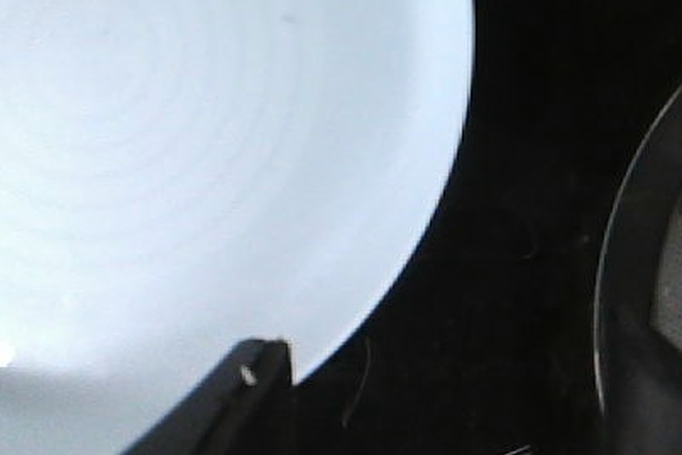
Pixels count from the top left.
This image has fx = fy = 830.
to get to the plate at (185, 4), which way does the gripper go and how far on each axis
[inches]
2.5 left, 1.4 up and 4.2 forward
